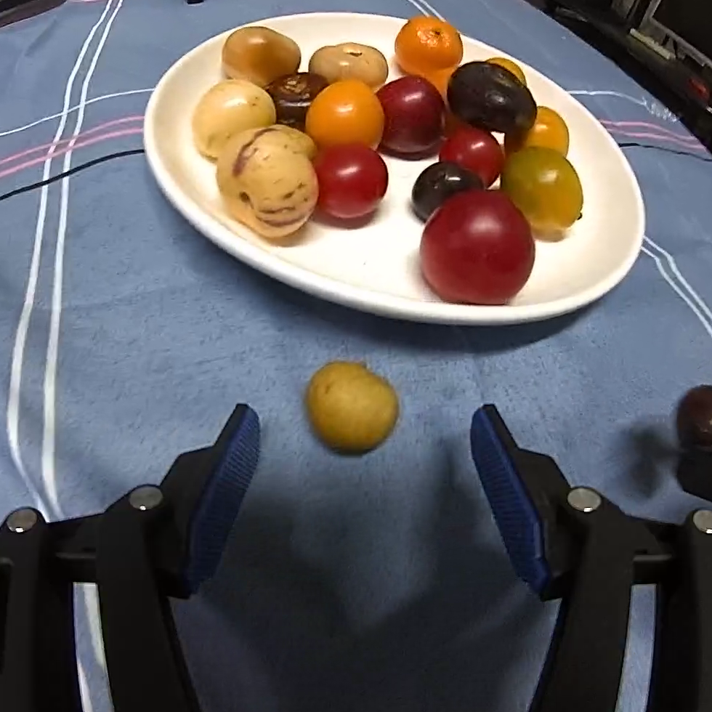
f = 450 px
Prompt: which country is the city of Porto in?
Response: Porto is in Portugal.

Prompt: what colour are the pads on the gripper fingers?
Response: They're dark blue.

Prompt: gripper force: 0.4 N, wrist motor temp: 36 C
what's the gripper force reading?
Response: 0.4 N

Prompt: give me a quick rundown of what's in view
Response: A white plate holding assorted round fruits or vegetables in red, orange, yellow, cream and dark tones sits on a blue striped cloth. A single small yellowish-brown round item lies on the cloth in front of it, between two black gripper fingers with blue pads. Another dark item is partly visible at the right edge.

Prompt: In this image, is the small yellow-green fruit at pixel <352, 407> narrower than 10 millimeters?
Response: no

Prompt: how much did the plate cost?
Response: Can't tell the plate's price from a photo.

